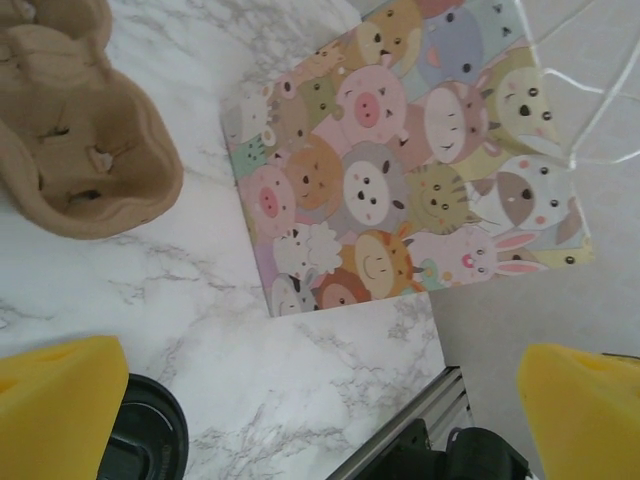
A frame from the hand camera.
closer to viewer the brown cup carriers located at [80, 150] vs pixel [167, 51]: brown cup carriers located at [80, 150]
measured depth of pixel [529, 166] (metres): 0.242
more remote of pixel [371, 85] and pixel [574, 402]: pixel [371, 85]
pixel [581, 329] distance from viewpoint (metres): 0.635
